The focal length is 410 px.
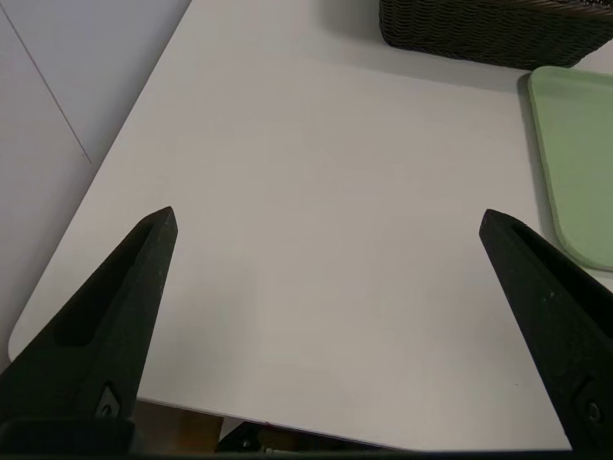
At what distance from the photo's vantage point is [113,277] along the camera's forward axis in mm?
89

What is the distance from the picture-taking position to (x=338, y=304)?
1.067ft

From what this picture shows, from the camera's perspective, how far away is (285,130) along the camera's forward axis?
41.9 cm

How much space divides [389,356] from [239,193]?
0.190 m

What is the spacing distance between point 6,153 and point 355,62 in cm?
36.5

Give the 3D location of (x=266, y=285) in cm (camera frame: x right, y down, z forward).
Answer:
(-3.2, 4.4, 32.9)

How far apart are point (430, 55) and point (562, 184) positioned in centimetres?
21.7

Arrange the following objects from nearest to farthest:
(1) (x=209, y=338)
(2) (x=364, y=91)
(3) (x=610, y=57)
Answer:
(1) (x=209, y=338) < (2) (x=364, y=91) < (3) (x=610, y=57)

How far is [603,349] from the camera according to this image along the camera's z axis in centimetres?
7.4

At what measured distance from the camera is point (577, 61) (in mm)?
482

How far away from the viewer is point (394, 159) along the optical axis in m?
0.409

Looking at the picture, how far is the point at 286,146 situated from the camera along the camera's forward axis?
0.408 m

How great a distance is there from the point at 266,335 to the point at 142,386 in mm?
93

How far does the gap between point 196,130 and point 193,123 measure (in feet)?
0.034

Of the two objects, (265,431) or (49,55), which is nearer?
(265,431)

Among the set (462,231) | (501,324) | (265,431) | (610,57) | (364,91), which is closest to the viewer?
(265,431)

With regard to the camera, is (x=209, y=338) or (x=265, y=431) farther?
(x=209, y=338)

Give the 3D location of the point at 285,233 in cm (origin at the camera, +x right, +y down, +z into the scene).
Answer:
(-1.8, 0.3, 35.6)

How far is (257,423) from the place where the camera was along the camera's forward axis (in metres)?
0.281

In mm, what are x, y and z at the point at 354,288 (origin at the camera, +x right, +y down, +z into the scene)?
(39, 47, 334)

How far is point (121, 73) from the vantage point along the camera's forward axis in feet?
1.364

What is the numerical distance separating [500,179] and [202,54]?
0.353 metres

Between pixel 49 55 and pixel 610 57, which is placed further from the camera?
pixel 610 57
